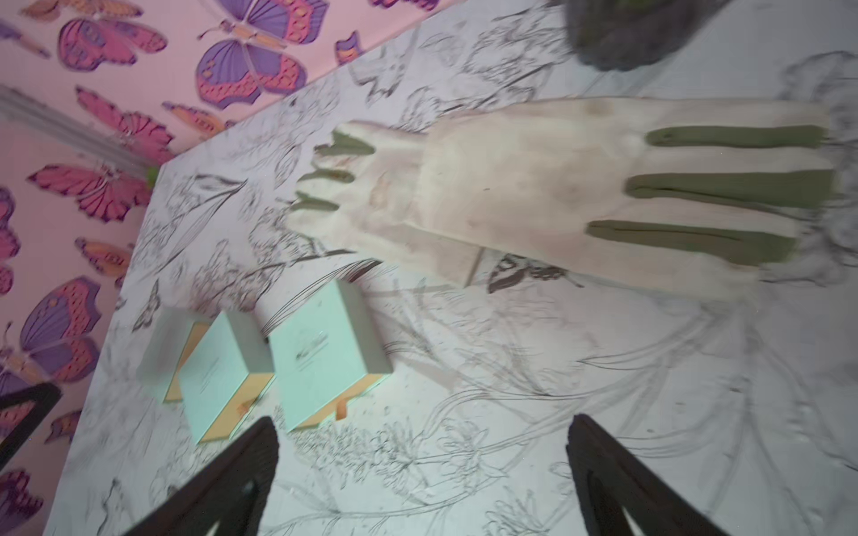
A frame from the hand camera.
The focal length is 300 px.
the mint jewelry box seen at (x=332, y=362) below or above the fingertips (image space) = above
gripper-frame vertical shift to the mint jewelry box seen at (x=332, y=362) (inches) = 3.7 down
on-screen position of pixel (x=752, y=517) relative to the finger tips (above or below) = below
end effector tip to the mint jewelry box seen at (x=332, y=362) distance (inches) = 6.8
